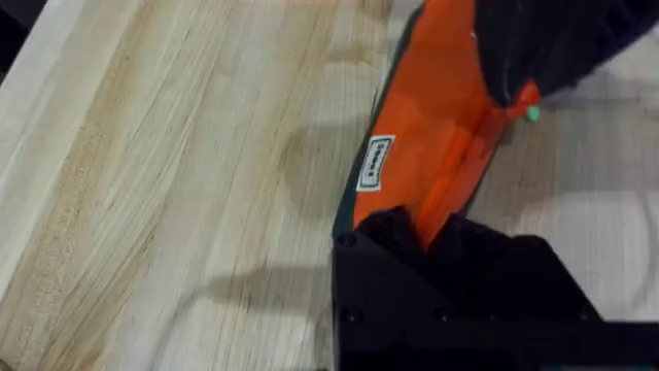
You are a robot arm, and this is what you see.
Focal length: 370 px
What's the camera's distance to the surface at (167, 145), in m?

0.294 m

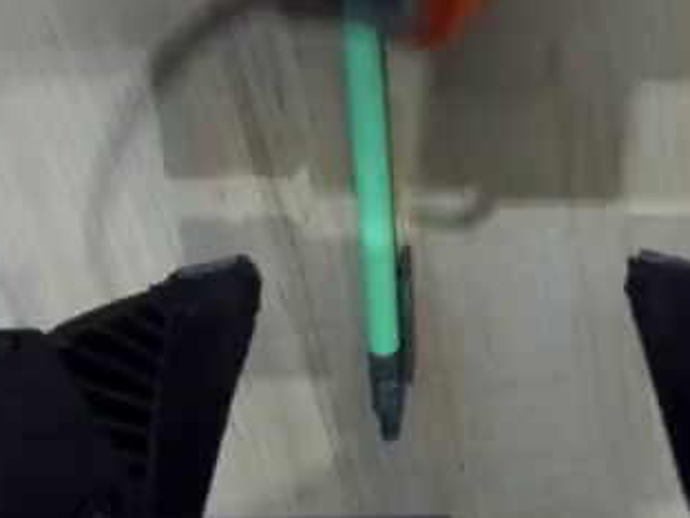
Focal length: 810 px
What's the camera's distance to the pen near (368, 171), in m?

0.232 m

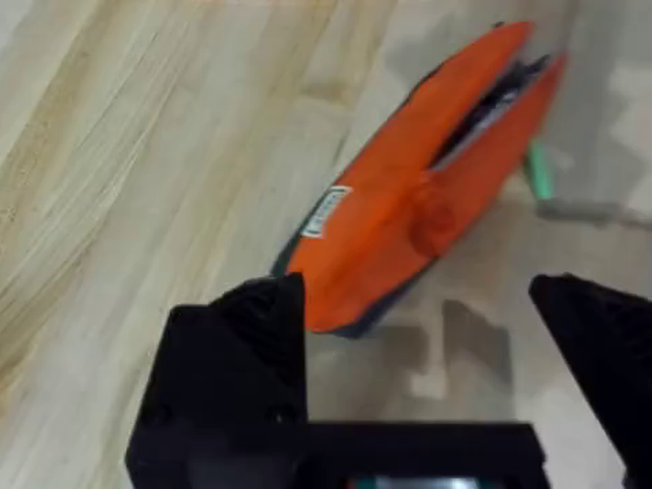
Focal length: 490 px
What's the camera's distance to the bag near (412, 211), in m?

0.256 m

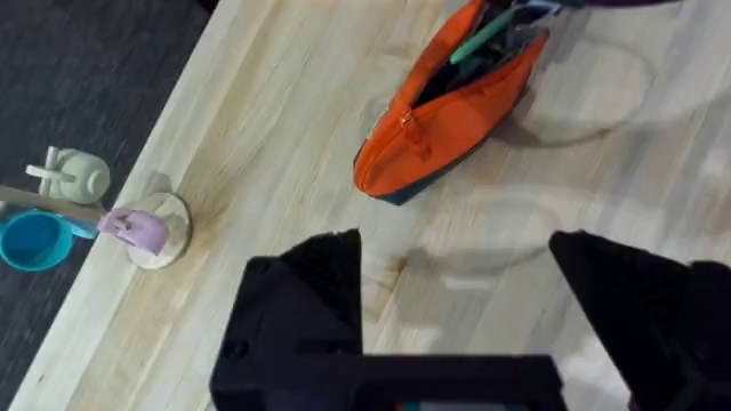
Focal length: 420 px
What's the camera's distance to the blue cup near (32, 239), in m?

0.400 m

